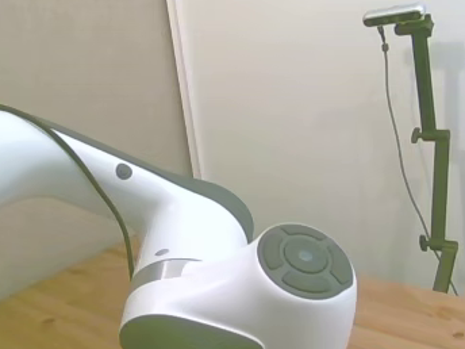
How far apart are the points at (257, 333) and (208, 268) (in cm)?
5.8
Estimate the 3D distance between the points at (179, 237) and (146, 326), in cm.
7.9
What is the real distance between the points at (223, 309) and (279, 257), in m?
0.05
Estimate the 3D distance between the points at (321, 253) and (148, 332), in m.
0.14
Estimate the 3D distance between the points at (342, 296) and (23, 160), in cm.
24.5
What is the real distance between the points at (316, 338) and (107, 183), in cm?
20.6
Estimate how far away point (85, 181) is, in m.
0.44
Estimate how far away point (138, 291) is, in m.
0.40
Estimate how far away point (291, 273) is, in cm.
36.0
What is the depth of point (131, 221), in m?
0.48
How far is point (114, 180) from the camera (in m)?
0.44
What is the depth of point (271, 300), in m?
0.36
